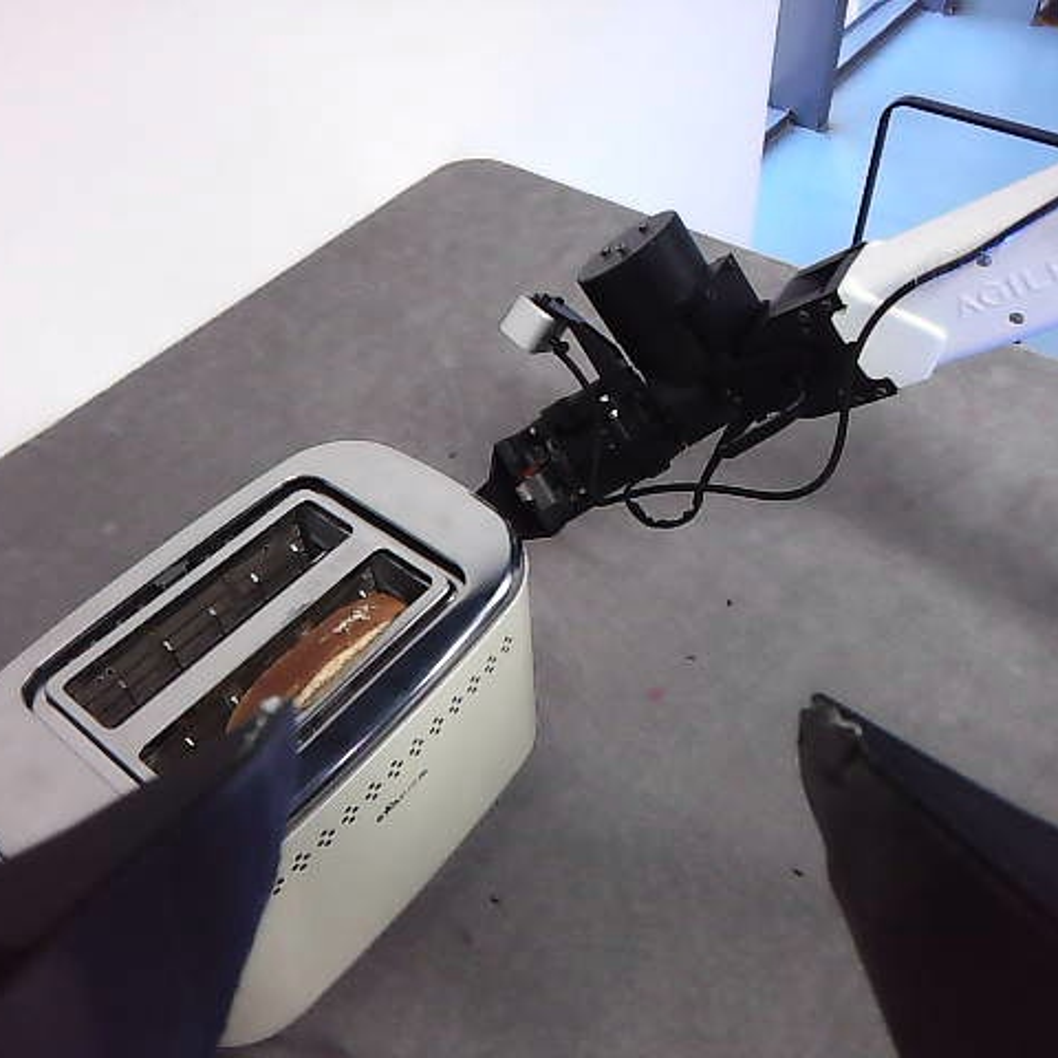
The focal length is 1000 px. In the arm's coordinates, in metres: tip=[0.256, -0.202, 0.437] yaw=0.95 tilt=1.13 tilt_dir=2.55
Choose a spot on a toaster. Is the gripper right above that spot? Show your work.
Toaster: at (247, 728)
Where the gripper would land: below the picture
Offset right in the picture: about -0.035 m
Offset up in the picture: about -0.006 m (measured in the arm's xy plane; from this camera angle, the point appears above the landing spot)
Picture right, in the arm's axes = (cos(yaw), sin(yaw)) = (cos(0.95), sin(0.95)) = (0.582, 0.813)
Picture up, in the arm's axes = (-sin(yaw), cos(yaw)) = (-0.813, 0.582)
Move = offset right * picture right + offset up * picture up = -0.035 * (0.582, 0.813) + (-0.006) * (-0.813, 0.582) = (-0.015, -0.032) m
Goal = tip + move = (0.256, -0.202) + (-0.015, -0.032) = (0.241, -0.234) m
Distance to move = sqrt((-0.015)^2 + (-0.032)^2) = 0.035 m
Lined up (within 0.02 m)? 0.035 >= 0.02, so no
